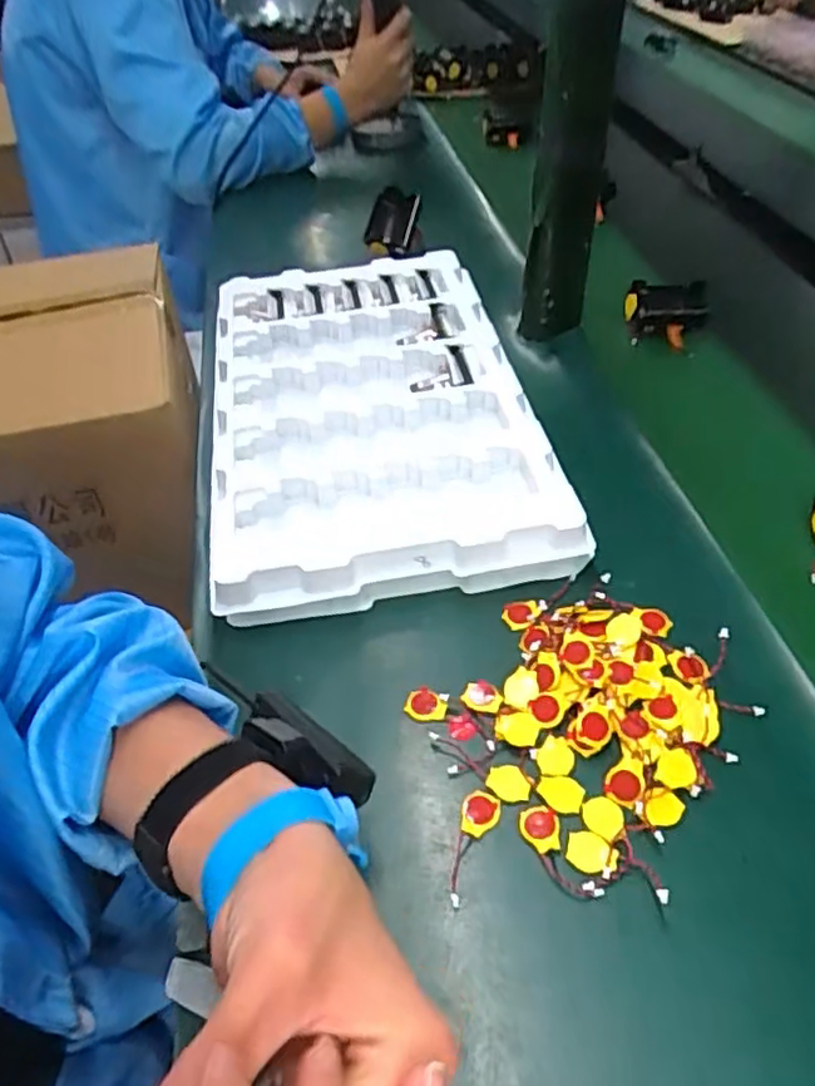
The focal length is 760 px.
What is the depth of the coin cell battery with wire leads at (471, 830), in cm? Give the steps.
Endpoints: (498, 799), (450, 902)
True span ≈ 5.8 cm
Span in the image = √((498 - 450)² + (902 - 799)²) = 114 px
Depth = focal length × true span / span in the image = 760 × 5.8 / 114 = 38.7 cm
